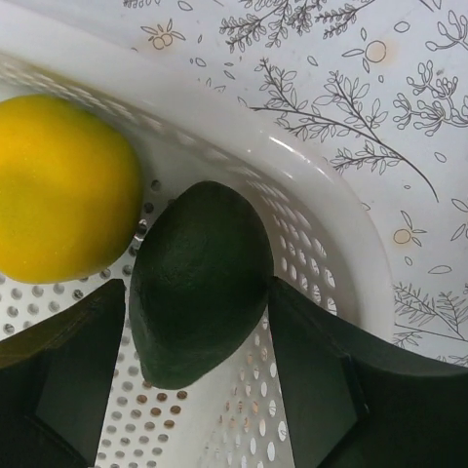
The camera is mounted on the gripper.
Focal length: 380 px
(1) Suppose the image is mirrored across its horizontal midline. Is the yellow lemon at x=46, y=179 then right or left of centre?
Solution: Left
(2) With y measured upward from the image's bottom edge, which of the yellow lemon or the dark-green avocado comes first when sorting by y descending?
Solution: The yellow lemon
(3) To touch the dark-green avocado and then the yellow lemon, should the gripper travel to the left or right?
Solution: Left
